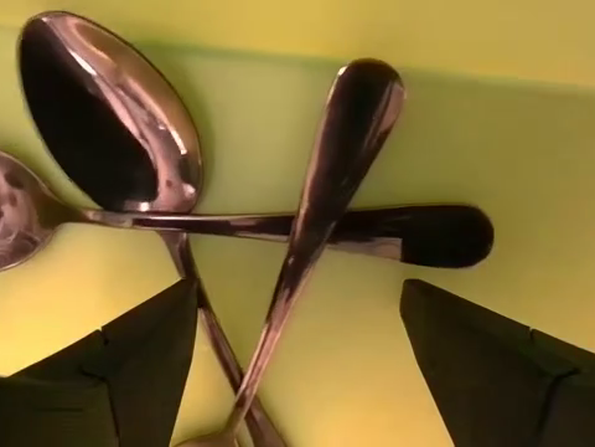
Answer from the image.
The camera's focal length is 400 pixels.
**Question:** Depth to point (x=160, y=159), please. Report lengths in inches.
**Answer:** about 3.6 in

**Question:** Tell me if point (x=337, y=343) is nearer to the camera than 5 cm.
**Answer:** no

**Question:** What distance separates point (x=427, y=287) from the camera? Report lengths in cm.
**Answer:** about 10.1 cm

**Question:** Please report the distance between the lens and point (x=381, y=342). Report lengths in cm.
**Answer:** about 11.1 cm

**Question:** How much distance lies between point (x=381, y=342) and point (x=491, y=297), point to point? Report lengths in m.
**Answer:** about 0.030 m

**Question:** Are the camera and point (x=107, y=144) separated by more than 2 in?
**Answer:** yes

